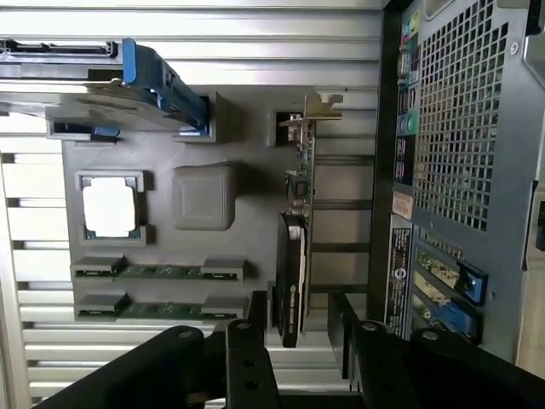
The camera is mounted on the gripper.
What's the distance to pixel column 299, row 383 from the camera position?
From where the picture was taken, pixel column 299, row 383 is about 327 millimetres away.
What's the distance to pixel column 203, row 19 from the camera position?
From where the picture was taken, pixel column 203, row 19 is about 277 millimetres away.
What's the distance to pixel column 512, row 119 from the camera position?
From where the picture was taken, pixel column 512, row 119 is about 137 millimetres away.
What's the distance to pixel column 447, row 96 from the camera position?
From where the picture was taken, pixel column 447, row 96 is about 191 millimetres away.
